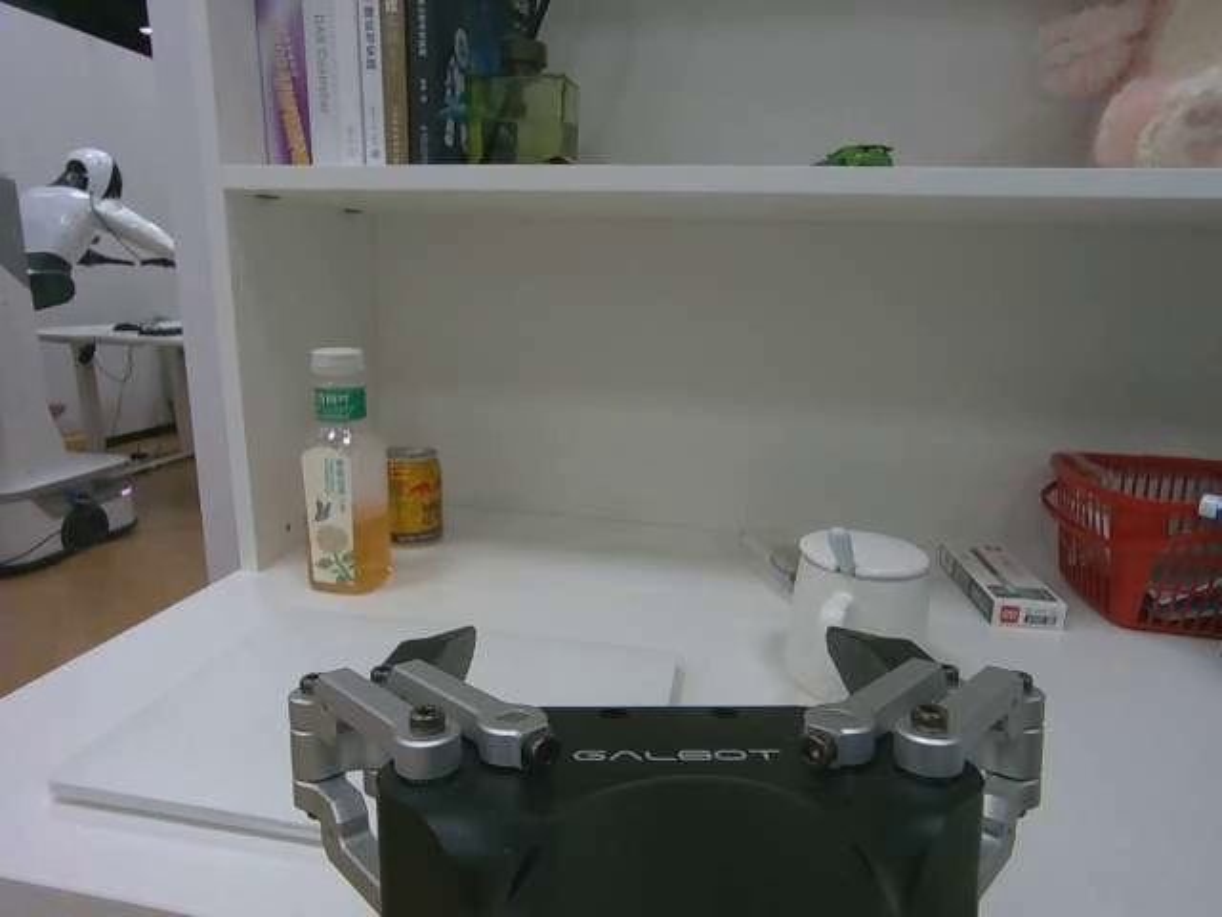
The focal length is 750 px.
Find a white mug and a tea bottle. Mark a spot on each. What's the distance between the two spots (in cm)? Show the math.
White mug: pixel (856, 602), depth: about 46.6 cm
Tea bottle: pixel (346, 478), depth: about 60.1 cm
Offset across the image: about 37.3 cm
Depth offset = 60.1 - 46.6 = 13.5 cm
Total distance = sqrt(offset across the image^2 + depth offset^2) = sqrt(37.3^2 + 13.5^2) = 39.7 cm
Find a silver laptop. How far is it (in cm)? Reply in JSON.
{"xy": [230, 725], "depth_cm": 42.7}
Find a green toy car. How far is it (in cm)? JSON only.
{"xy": [852, 153], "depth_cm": 55.1}
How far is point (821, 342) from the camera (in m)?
0.755
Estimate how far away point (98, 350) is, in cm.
365.0
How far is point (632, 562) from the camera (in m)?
0.723
